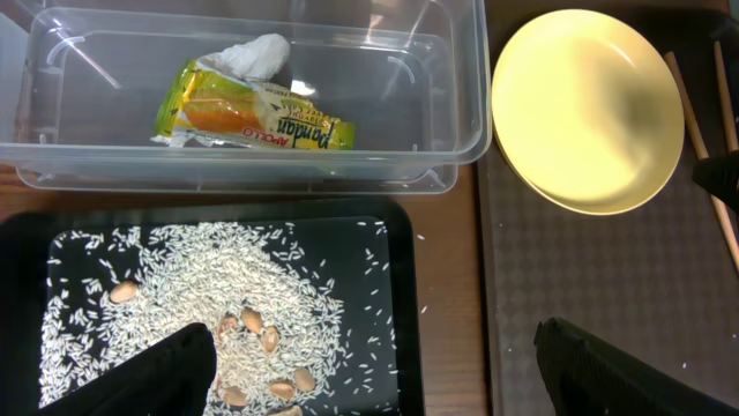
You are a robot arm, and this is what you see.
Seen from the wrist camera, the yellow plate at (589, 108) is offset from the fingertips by 7.9 in to the right.
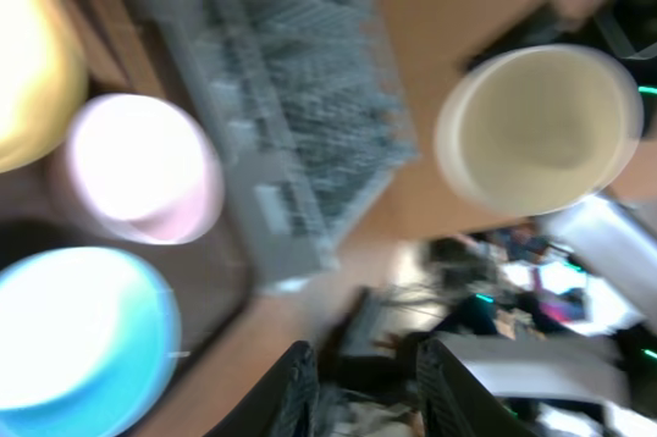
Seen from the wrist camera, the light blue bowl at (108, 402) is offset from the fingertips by 6.7 in to the left.
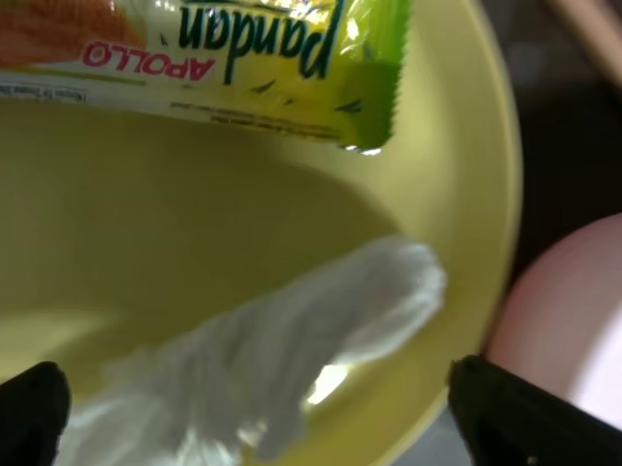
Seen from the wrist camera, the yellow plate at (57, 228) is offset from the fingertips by 2.2 in to the left.
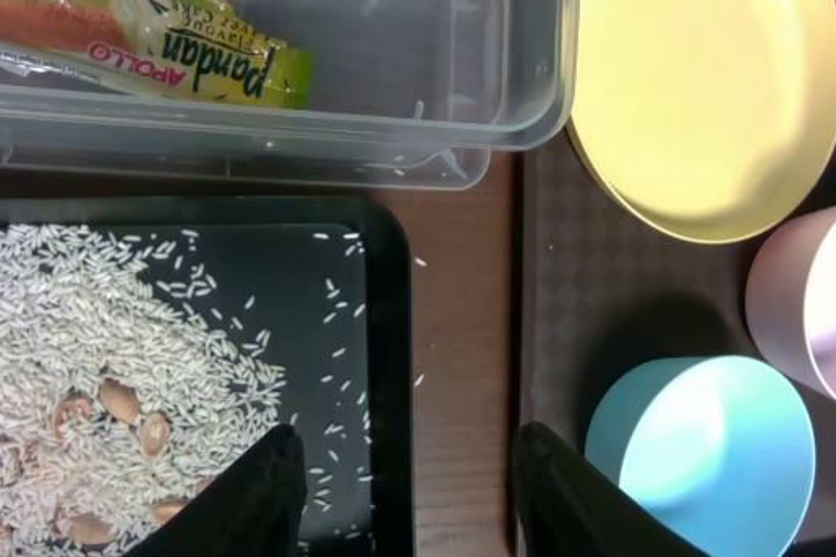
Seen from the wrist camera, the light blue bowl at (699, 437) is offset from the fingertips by 6.7 in to the right.
